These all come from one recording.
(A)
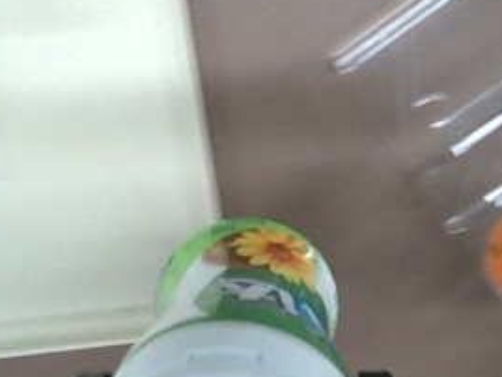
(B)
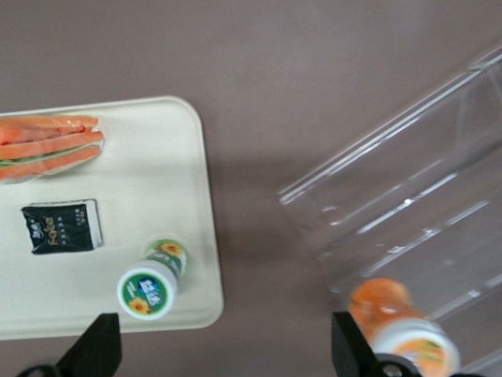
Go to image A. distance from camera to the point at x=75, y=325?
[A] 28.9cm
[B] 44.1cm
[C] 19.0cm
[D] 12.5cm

B

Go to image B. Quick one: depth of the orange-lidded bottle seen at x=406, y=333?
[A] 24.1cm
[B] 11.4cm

A

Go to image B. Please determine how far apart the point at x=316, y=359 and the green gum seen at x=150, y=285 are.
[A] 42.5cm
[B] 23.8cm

B

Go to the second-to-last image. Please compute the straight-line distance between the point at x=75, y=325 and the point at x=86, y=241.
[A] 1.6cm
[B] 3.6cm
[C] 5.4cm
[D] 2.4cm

C

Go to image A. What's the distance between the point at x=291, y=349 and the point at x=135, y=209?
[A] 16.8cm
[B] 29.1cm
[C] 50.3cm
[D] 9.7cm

B

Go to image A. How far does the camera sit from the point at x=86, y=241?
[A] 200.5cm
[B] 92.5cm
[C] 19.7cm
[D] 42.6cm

D

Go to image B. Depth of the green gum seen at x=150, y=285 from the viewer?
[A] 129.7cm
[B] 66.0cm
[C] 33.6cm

C

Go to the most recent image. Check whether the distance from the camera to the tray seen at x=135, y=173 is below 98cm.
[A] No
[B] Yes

B

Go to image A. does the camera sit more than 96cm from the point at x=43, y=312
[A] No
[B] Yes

A

